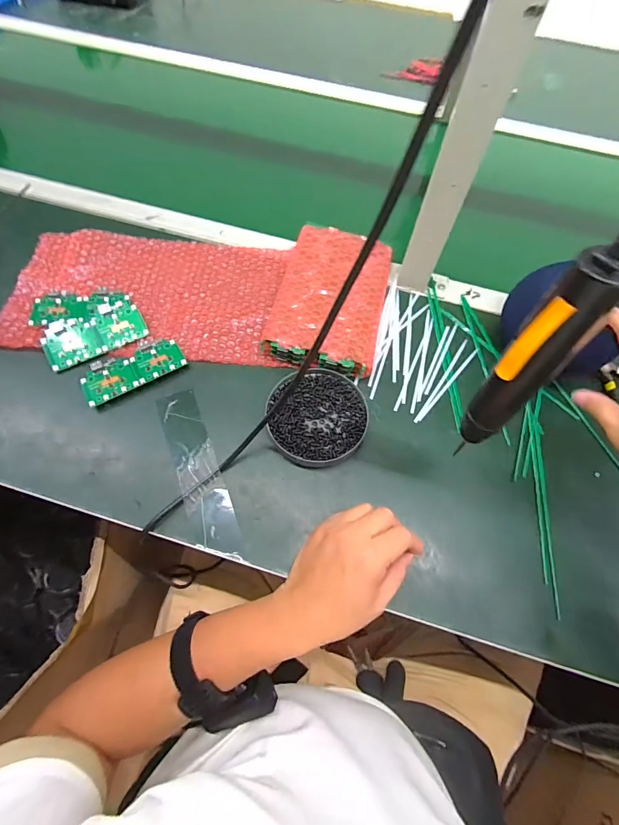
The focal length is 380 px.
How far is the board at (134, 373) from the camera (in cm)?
45.8
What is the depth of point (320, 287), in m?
0.477
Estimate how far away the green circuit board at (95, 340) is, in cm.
47.1
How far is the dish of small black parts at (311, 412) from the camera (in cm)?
43.7
